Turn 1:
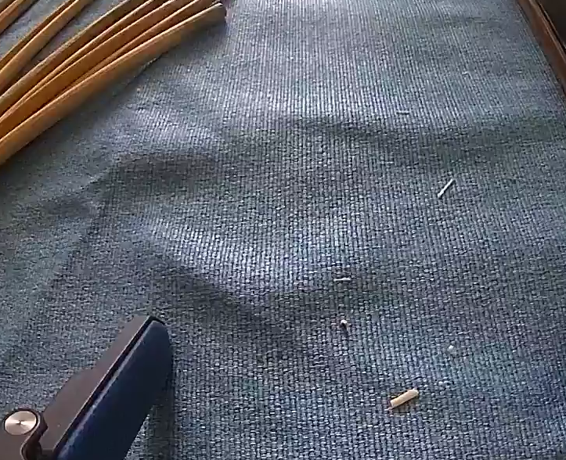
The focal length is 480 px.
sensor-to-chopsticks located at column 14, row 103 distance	18.3 centimetres.
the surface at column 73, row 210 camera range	15.0 centimetres.
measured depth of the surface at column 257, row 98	16.3 centimetres.
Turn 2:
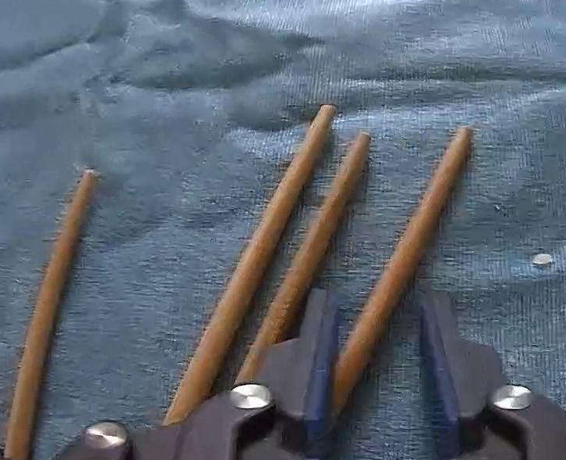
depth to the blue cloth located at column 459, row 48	15.6 centimetres.
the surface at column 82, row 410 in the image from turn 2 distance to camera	13.2 centimetres.
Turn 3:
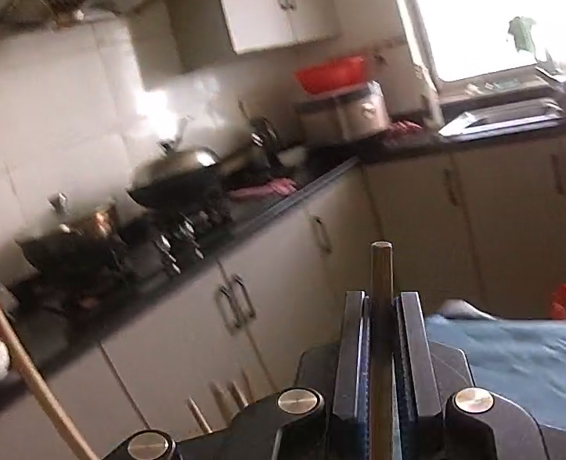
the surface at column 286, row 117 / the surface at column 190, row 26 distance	71.6 centimetres.
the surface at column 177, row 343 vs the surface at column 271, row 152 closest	The surface at column 177, row 343.
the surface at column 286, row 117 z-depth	225.7 centimetres.
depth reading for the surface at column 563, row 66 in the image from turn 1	14.5 centimetres.
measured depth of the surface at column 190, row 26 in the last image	169.7 centimetres.
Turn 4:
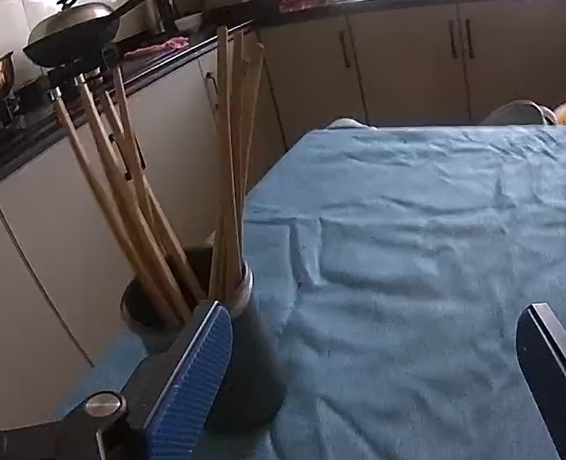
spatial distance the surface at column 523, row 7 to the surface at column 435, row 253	119.6 centimetres.
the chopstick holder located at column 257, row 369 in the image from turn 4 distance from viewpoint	28.4 centimetres.
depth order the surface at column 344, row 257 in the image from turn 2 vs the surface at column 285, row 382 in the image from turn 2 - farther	The surface at column 344, row 257 in the image from turn 2.
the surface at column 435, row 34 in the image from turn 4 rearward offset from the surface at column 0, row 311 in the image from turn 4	50.0 centimetres.
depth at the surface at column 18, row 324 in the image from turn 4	91.2 centimetres.
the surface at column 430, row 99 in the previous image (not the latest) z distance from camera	177.3 centimetres.
